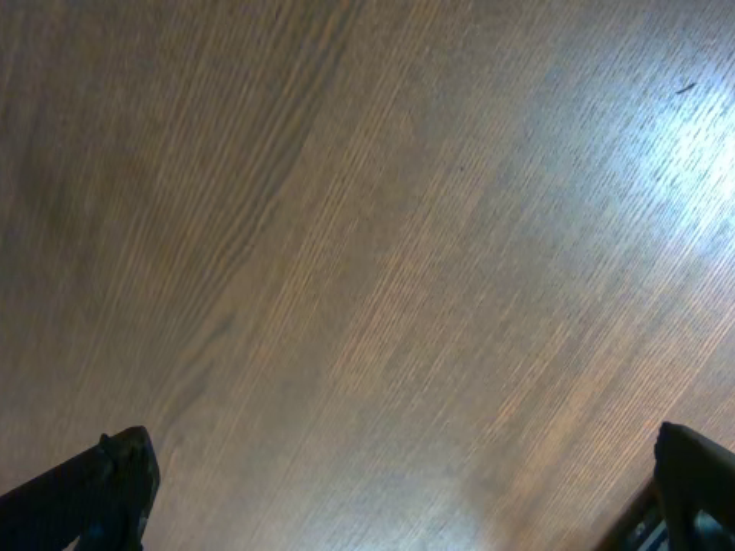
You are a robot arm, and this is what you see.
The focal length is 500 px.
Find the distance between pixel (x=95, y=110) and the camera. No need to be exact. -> ~0.27 metres.
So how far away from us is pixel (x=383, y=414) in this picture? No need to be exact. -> ~0.33 metres.
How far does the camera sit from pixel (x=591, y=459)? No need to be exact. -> ~0.33 metres.
